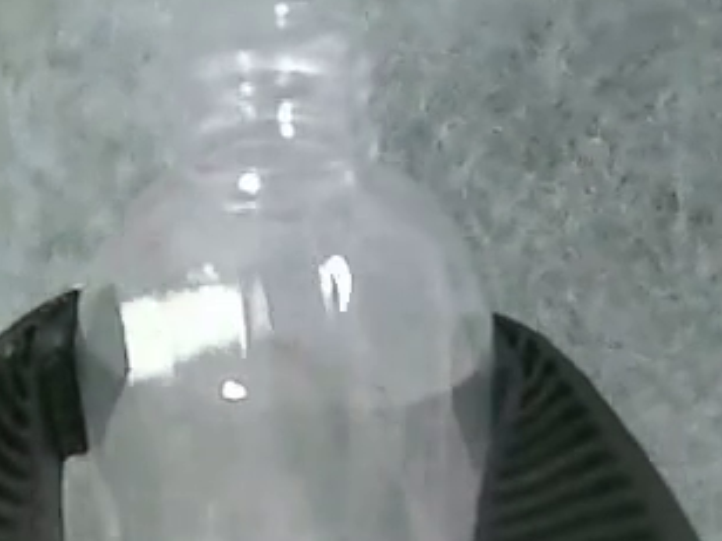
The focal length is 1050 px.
### Tell me how far into the scene the spot at pixel 416,181 sits, measured from the camera.
The camera is 10.2 in from the spot at pixel 416,181.

### Farther one, the spot at pixel 15,509 or the spot at pixel 542,218?
the spot at pixel 542,218

### What's the depth to the spot at pixel 444,24?
I'd estimate 9.9 in.

### What is the distance between the camera and the spot at pixel 493,3?
The spot at pixel 493,3 sits about 10.0 in away.

### Range to the spot at pixel 523,200?
About 10.4 in.

### How far into the scene is the spot at pixel 612,111, counting from the camera?
Looks like 10.4 in.

### What is the Euclidean distance between the spot at pixel 444,24 and the spot at pixel 15,509?
I get 7.1 in.

